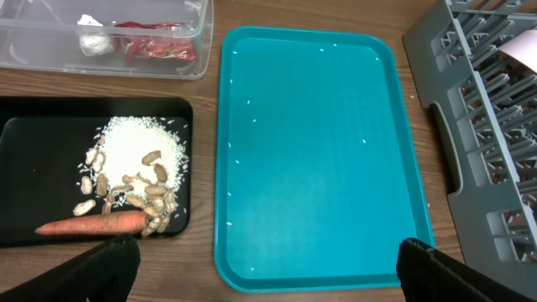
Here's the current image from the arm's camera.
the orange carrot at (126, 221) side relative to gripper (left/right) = left
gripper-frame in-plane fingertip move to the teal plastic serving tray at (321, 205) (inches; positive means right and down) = [+2.9, +6.6]
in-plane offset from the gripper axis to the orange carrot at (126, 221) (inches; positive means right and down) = [-6.7, +5.7]
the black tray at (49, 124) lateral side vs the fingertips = left
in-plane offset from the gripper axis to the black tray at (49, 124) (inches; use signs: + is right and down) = [-12.0, +2.3]
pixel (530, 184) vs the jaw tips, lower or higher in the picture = higher
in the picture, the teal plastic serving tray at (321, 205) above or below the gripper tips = above
